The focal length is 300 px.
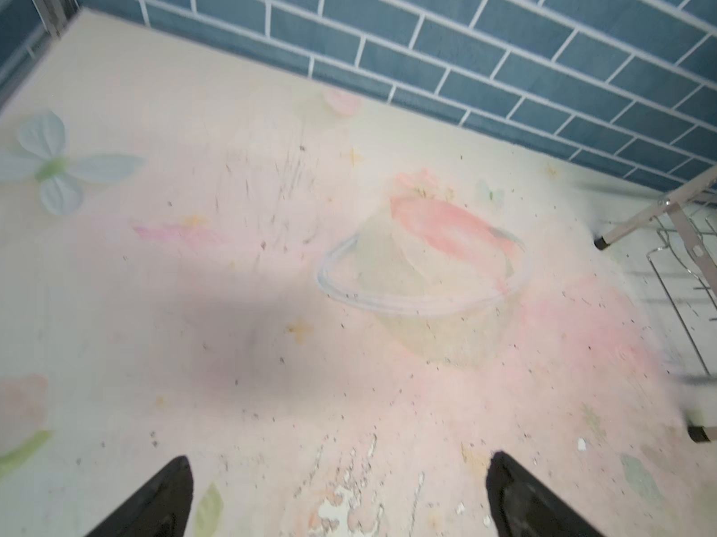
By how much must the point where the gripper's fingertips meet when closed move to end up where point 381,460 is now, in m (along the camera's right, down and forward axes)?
(0.023, 0.083, 0.134)

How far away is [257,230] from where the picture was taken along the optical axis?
0.931ft

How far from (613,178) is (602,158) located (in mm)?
43

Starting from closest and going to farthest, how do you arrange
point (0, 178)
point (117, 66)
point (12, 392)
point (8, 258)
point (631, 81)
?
point (12, 392)
point (8, 258)
point (0, 178)
point (117, 66)
point (631, 81)

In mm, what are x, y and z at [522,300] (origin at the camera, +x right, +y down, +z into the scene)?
(181, 36, 347)

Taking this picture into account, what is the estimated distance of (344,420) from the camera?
23.0 cm

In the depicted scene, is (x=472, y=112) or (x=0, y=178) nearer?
(x=0, y=178)

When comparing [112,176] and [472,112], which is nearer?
[112,176]

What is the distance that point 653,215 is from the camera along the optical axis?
1.253ft

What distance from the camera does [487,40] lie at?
0.41m

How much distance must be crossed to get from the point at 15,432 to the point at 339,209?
0.29 metres

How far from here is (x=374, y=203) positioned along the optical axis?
346 millimetres

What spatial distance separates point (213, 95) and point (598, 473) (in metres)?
0.53

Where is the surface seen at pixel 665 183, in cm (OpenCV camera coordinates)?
(55.3, -14.3, 59.5)

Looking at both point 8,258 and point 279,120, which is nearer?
point 8,258

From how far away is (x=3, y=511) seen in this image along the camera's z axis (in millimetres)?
149

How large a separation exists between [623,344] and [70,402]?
1.733 ft

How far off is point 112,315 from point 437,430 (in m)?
0.27

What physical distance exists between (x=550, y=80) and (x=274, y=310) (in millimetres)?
479

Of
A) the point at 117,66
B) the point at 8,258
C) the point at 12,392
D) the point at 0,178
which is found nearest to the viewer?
the point at 12,392

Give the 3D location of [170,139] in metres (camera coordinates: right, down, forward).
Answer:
(-0.192, -0.121, 0.301)

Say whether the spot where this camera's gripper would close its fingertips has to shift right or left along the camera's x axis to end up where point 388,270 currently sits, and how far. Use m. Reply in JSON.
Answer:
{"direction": "right", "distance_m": 0.035}

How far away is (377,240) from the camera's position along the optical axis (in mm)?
322

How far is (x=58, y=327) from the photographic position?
0.651 feet

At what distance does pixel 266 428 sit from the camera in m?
0.21

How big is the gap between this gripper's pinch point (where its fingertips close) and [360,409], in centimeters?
15.5

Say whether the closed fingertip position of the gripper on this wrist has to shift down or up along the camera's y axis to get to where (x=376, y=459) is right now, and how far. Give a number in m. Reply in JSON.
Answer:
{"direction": "down", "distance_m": 0.082}
